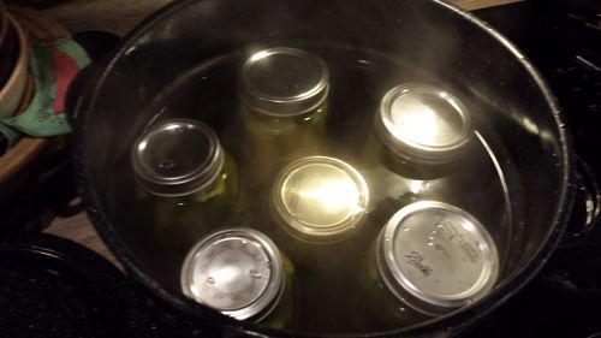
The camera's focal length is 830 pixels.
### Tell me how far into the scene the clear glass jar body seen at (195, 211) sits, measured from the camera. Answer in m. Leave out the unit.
0.637

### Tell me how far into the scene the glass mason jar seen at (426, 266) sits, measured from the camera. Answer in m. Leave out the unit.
0.599

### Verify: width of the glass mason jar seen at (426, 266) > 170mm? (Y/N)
N

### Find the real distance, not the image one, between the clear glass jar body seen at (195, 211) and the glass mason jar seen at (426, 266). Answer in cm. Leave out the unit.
18.0

